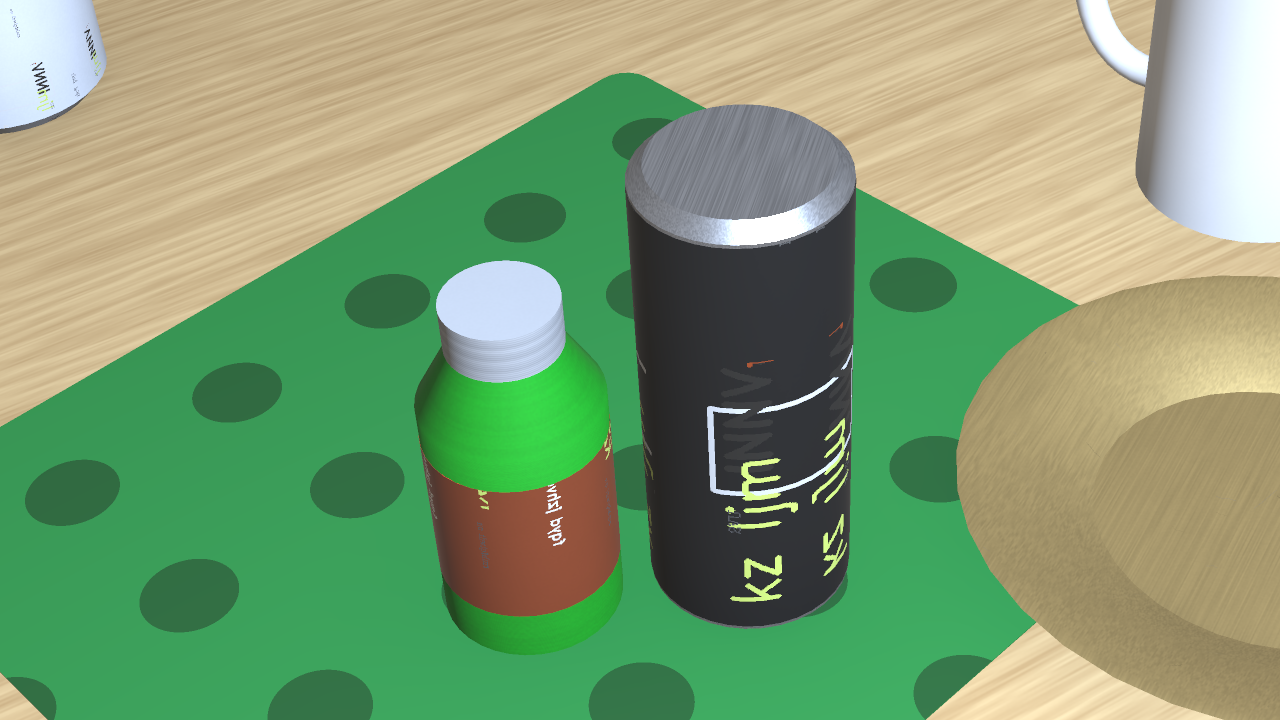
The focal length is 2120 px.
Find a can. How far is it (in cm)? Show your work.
Position in the image: (745, 359)
Edge pixels: (637, 366), (852, 366)
Apparent size = 852 - 637 = 215 px
Actual size: about 5.2 cm
Distance from the camera = focal length * actual size / apparent size = 2120 * 5.2 / 215 = 51.3 cm
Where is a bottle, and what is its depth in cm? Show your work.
Position in the image: (519, 465)
Edge pixels: (424, 471), (611, 443)
Apparent size = sqrt((611 - 424)^2 + (471 - 443)^2) = 189 px
Actual size: about 4.7 cm
Distance from the camera = focal length * actual size / apparent size = 2120 * 4.7 / 189 = 52.7 cm
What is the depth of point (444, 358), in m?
0.51
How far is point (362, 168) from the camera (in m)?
0.72
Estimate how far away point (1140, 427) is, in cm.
59.8
